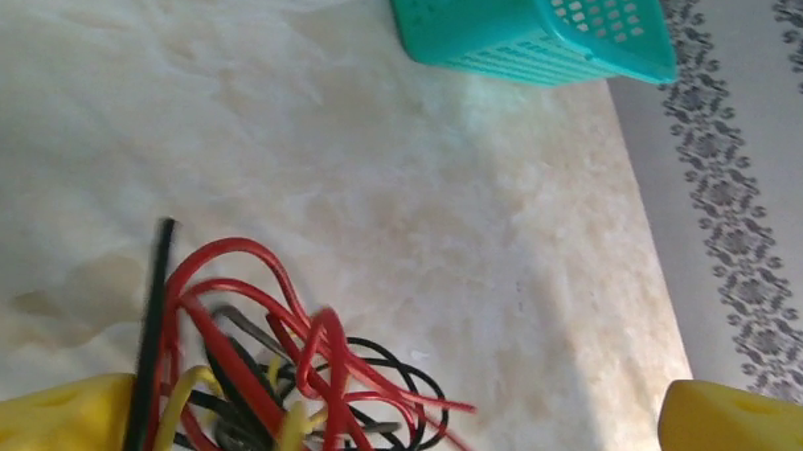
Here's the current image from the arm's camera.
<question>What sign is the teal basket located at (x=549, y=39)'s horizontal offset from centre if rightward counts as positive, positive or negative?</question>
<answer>Positive</answer>
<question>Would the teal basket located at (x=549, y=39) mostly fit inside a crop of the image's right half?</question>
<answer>Yes</answer>
